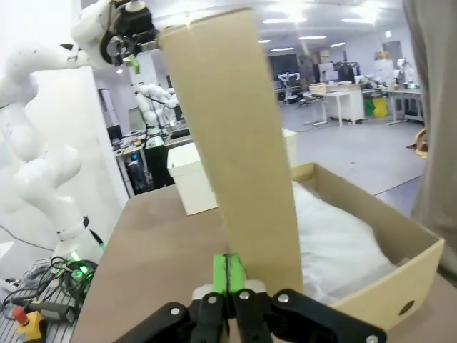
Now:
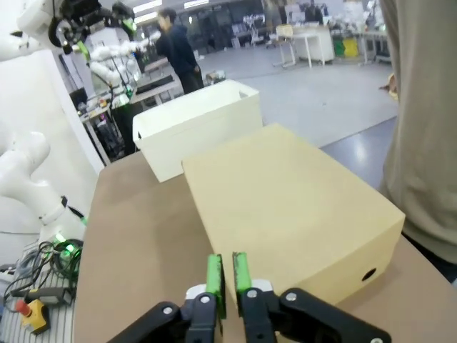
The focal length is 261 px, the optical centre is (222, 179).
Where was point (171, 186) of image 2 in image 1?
[200, 220]
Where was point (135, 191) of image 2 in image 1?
[161, 221]
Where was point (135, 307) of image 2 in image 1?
hidden
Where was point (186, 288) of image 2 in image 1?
hidden
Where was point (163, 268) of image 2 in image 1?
[182, 296]
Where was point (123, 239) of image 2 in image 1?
[143, 264]
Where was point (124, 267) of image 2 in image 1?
[140, 292]
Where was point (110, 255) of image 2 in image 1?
[126, 278]
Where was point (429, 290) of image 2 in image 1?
out of view
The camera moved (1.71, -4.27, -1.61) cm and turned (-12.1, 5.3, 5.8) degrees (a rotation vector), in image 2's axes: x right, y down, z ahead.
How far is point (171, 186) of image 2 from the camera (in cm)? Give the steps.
Match in image 1: (200, 220)
Lens distortion: small
Without the rotation = (200, 220) rotated by (12.1, -5.3, -5.8) degrees = (177, 168)
Disparity in y = 168 - 186 = -18 px
Pixels from centre = 168 - 179 = -11 px
Depth = (focal length * move down - pixels from centre * move ahead) / disparity = (261 * (-4.27) - (-11) * (-1.61)) / (-18) = (-1114.47 - 17.71) / (-18) = -1132.18 / (-18) = 62.9 cm
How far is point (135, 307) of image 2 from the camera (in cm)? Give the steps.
Match in image 1: hidden, so can't triangulate
Estimated depth: about 37.5 cm
